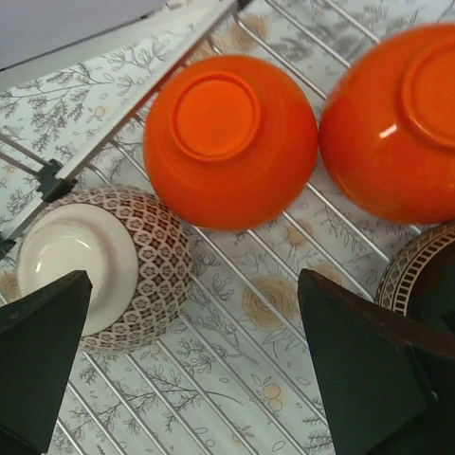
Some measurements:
Operator: Relative to where the hand is now, is the white dotted bowl near (106,266) left or right?
Robot: left
Operator: Align with the dark patterned bowl near (447,285): left or right?
Robot: right
Operator: Along the gripper's pointing direction, how far is the fingertip plane from the dark patterned bowl near (447,285)? (Unit: inches) Number only.
Robot: 0.4
